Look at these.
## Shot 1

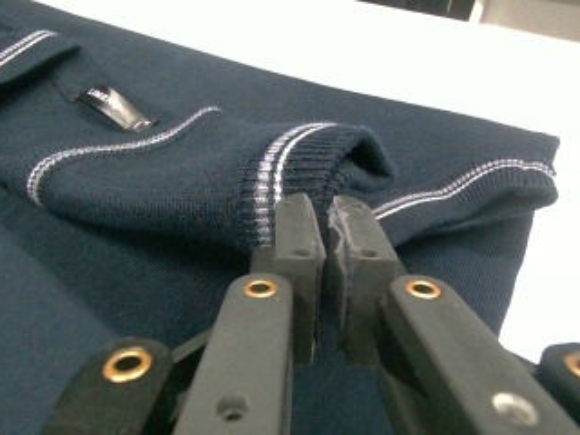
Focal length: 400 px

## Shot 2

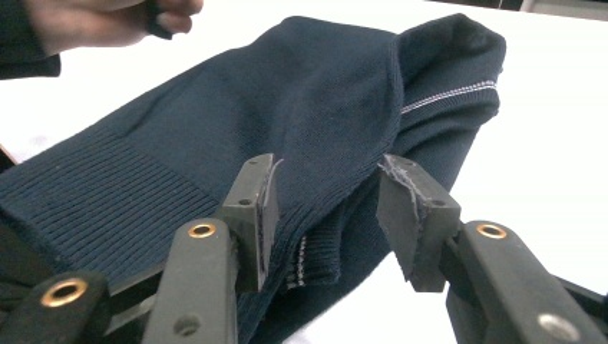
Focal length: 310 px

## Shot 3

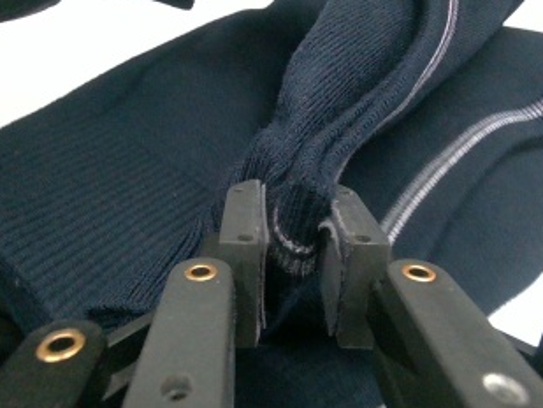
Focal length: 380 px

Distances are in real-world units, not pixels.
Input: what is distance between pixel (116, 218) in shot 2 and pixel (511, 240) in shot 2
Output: 18.1 centimeters
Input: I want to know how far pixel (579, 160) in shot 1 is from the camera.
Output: 23.9 centimeters
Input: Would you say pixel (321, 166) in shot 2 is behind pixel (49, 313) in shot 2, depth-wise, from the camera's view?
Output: yes
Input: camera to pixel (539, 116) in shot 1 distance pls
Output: 27.2 centimeters
